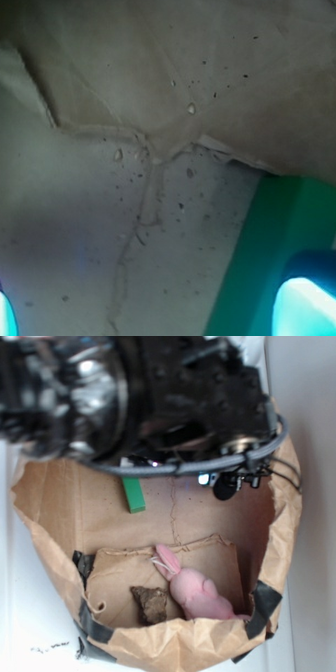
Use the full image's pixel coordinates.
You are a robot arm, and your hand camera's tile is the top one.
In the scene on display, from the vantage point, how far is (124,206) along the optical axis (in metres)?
0.119

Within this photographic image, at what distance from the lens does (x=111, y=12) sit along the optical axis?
11.9 cm

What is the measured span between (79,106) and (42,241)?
0.152 ft

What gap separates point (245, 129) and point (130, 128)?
3.8 cm

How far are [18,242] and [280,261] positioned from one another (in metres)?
0.081

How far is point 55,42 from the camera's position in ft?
0.385

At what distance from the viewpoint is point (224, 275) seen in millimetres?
120

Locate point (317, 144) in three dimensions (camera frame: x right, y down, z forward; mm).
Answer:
(50, -8, 123)

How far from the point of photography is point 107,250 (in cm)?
11.8

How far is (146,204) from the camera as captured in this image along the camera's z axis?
4.70 inches

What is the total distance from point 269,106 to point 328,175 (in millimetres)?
30

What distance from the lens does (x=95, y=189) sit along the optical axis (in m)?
0.119

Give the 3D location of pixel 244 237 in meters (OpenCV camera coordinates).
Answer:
(0.024, 0.022, 0.117)

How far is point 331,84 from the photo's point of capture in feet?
0.408

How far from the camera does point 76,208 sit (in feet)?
0.388

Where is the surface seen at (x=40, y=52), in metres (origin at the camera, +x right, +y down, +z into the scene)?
(-0.043, -0.039, 0.117)

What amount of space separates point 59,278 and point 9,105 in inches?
2.39

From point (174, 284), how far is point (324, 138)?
0.227 ft
